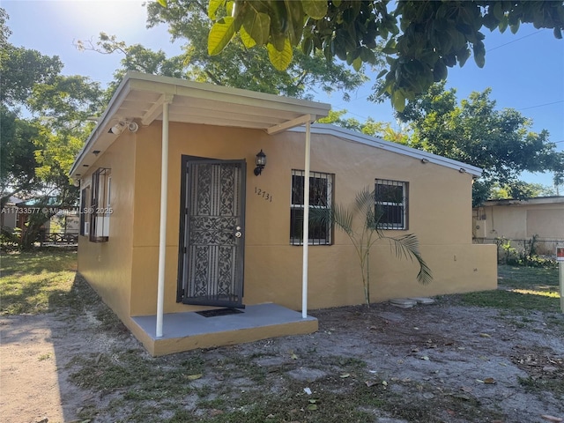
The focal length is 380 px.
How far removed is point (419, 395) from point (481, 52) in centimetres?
276

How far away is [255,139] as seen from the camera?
19.6 feet

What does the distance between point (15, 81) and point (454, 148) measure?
19.9 meters

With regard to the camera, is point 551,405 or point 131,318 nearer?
point 551,405

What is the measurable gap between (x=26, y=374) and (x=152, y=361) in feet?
3.71

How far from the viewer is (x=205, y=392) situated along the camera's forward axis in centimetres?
322

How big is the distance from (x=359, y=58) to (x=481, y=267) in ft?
25.2

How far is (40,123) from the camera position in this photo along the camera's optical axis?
59.9ft

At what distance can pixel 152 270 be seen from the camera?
5.18 meters

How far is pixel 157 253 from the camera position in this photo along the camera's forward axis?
17.1ft

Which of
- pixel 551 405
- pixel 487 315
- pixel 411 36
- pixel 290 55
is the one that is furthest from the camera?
pixel 487 315

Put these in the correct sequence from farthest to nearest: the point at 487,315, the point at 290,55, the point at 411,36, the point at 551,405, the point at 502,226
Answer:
the point at 502,226, the point at 487,315, the point at 551,405, the point at 411,36, the point at 290,55

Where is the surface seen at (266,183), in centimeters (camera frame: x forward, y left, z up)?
(609, 25, 45)

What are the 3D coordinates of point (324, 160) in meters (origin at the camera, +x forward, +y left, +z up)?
(6.68, -0.75, 0.89)

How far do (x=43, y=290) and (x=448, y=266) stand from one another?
8721 millimetres

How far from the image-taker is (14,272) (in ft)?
34.6

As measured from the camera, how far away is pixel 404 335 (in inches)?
203

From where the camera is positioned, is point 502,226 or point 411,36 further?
point 502,226

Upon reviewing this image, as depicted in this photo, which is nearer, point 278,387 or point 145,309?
point 278,387

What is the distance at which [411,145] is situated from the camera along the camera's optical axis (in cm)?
1695

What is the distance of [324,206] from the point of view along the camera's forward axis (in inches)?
266

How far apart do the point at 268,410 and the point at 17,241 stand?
18.7 meters

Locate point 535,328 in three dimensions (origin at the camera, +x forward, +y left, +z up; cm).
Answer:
(564, -376, -173)
